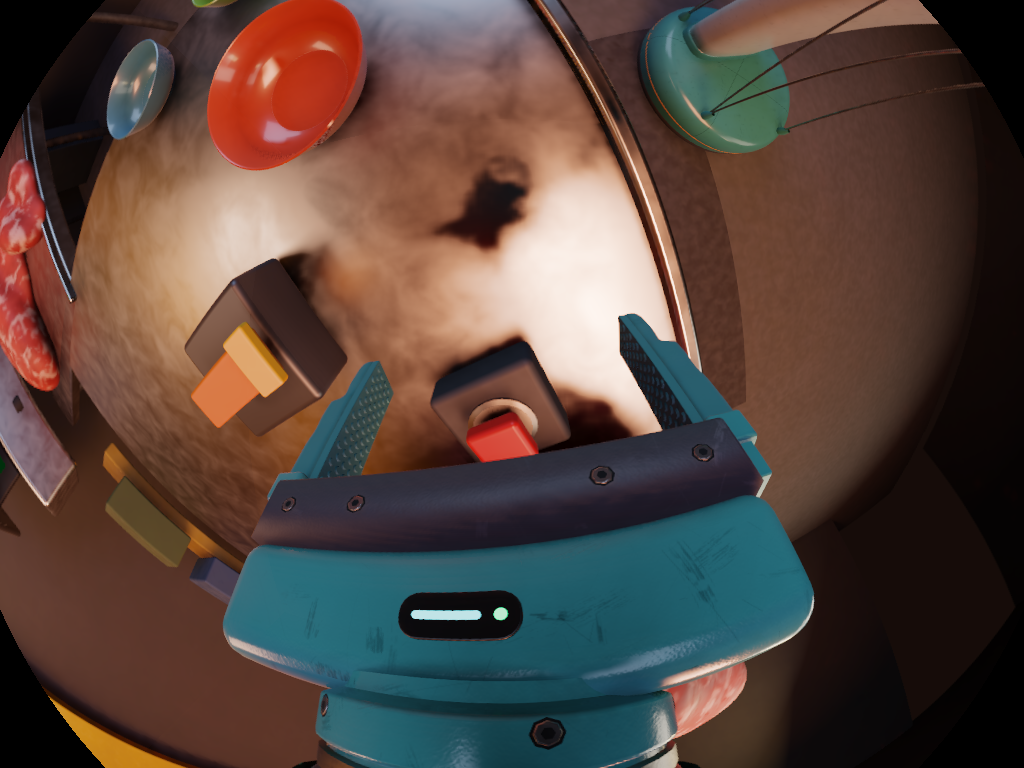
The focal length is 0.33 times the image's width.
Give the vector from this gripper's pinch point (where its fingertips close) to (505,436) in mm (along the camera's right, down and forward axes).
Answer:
(1, 58, 136)

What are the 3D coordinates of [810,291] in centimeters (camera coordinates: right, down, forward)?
(144.5, -44.8, 113.6)

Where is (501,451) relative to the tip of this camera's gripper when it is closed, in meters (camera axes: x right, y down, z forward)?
(-0.003, 0.074, 0.147)

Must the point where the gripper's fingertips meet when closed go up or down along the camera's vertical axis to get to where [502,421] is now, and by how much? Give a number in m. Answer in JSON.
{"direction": "down", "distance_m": 0.045}

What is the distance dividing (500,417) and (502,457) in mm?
39

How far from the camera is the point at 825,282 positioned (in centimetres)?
110.1

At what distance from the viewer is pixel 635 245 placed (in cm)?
27.3

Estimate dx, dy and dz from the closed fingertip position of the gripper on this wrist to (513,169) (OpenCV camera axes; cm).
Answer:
(0.7, -16.2, 8.5)

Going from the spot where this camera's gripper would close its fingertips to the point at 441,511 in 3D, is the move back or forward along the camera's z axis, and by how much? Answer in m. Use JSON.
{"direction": "back", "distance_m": 0.093}

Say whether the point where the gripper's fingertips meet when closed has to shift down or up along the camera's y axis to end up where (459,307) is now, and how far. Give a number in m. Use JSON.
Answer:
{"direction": "up", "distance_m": 0.058}

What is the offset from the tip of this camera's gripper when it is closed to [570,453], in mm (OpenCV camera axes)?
(18, 27, -87)

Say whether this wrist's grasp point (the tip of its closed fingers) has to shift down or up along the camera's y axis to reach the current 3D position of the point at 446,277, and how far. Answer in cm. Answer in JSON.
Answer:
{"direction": "up", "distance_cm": 8.3}

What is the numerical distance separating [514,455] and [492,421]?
3.8 cm

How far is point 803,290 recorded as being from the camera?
44.75 inches

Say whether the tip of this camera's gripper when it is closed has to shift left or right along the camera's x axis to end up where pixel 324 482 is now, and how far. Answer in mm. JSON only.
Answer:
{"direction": "left", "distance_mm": 39}

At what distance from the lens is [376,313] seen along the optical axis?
1.006 ft

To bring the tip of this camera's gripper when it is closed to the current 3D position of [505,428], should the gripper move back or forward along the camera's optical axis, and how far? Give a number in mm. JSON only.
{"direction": "forward", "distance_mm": 132}

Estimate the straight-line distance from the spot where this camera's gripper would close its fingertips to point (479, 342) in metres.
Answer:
0.18

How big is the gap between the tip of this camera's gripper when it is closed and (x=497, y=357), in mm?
167

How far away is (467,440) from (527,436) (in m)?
0.05
